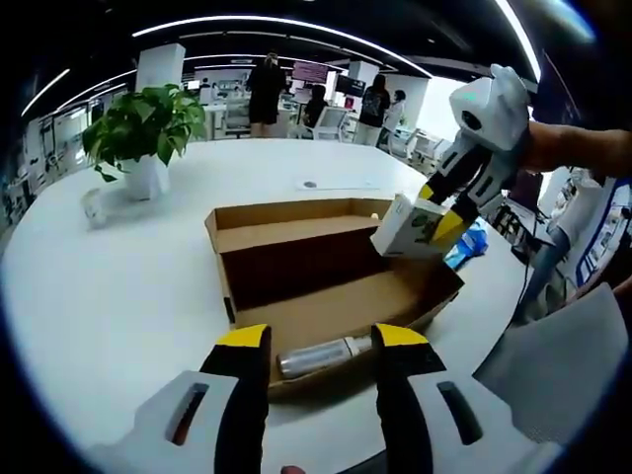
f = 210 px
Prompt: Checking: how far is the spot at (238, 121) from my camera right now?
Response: 2.53 m

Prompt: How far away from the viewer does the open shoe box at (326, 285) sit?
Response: 0.32 m

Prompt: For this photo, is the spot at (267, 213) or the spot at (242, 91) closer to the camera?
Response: the spot at (267, 213)

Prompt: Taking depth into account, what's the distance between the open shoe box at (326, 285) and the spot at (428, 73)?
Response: 6.67 m

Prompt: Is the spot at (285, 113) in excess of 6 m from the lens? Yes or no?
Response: no

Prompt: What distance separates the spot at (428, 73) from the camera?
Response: 4.01 m

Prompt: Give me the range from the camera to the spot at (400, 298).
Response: 0.32 m

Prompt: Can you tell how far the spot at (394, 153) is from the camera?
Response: 3.49 m

